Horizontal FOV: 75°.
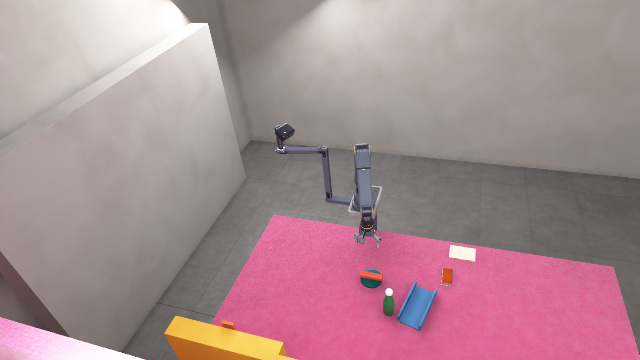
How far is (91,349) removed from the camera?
0.769 m

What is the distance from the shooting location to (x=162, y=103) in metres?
2.990

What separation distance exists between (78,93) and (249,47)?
2053 mm

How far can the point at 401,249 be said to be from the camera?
242.5 cm

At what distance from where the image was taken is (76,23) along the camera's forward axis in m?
2.569

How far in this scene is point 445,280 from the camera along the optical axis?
2.211 m

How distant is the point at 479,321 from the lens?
2.017m

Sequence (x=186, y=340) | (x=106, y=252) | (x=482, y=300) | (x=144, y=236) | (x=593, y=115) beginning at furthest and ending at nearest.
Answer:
(x=593, y=115) → (x=144, y=236) → (x=106, y=252) → (x=482, y=300) → (x=186, y=340)

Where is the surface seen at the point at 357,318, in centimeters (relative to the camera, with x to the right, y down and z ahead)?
(18.9, 69.6, 209.0)

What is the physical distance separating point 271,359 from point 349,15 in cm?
312.8

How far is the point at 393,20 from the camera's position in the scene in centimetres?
362.7

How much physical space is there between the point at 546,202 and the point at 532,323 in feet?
6.652

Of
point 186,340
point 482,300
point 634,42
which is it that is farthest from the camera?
point 634,42

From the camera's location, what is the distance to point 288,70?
424.3 cm

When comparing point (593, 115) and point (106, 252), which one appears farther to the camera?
point (593, 115)

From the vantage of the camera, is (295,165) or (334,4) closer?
(334,4)

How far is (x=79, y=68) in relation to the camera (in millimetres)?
2626

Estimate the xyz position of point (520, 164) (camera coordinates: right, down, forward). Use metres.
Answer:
(1.977, -0.153, 4.099)

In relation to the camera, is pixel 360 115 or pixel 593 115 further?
pixel 360 115

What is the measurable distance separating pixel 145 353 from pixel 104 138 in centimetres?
148.9

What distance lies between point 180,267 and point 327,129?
209.1 cm

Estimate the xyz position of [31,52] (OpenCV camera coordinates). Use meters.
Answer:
(-1.612, -0.712, 2.322)

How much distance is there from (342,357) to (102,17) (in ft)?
8.459
